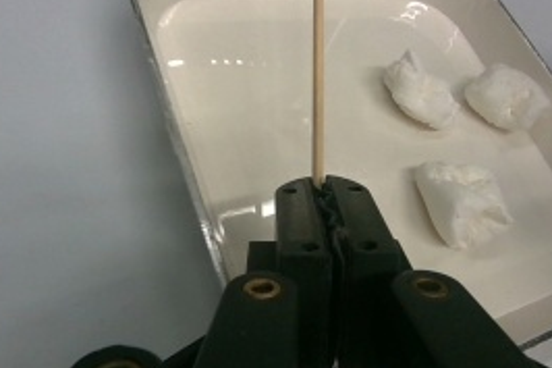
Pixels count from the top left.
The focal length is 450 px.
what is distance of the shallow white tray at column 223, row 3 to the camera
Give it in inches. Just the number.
6.4
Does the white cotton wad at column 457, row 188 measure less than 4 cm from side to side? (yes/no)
yes
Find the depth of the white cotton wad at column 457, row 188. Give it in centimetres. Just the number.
14.0
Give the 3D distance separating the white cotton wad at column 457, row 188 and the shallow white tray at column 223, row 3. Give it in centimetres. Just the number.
10.4
